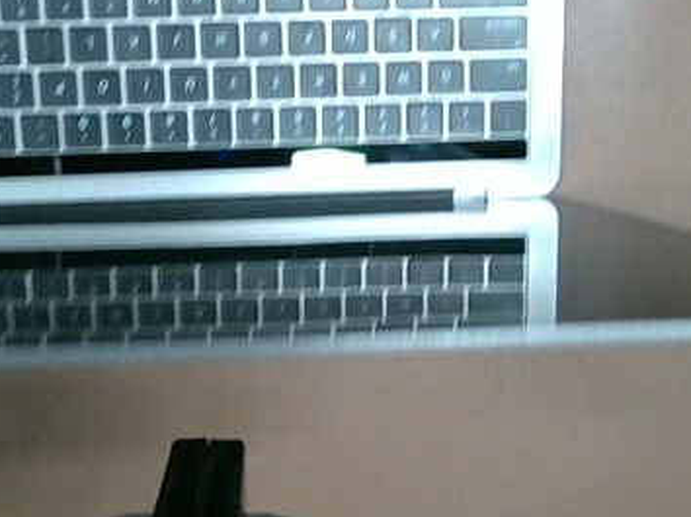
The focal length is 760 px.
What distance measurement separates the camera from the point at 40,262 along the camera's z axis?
11.71 inches

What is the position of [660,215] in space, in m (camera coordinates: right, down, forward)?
(0.146, -0.021, 0.371)

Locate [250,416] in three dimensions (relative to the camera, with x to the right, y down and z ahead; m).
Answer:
(-0.046, 0.074, 0.362)

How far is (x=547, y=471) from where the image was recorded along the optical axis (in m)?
0.39

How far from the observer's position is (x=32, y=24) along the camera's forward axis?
30.3cm

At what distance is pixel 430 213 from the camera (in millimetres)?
349

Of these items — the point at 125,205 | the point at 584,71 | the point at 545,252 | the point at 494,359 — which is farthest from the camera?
the point at 494,359

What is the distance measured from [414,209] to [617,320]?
0.519 ft

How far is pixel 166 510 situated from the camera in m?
0.13

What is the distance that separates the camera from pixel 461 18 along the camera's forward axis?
332mm

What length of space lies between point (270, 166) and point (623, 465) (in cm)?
23.0

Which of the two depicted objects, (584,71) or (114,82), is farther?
(584,71)

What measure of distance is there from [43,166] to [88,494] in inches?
6.27

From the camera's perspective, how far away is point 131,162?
322mm

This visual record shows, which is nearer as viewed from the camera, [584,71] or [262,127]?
[262,127]

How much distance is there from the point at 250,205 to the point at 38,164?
0.313ft

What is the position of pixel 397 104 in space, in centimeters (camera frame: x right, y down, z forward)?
(2.2, -6.9, 33.6)

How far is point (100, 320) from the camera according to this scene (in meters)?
0.27

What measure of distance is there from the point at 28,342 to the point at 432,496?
22.1cm

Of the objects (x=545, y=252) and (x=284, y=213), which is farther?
(x=284, y=213)

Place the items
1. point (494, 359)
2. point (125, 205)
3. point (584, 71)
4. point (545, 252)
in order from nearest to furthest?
1. point (545, 252)
2. point (125, 205)
3. point (584, 71)
4. point (494, 359)

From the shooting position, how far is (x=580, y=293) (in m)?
0.24

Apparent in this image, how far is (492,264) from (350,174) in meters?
0.08
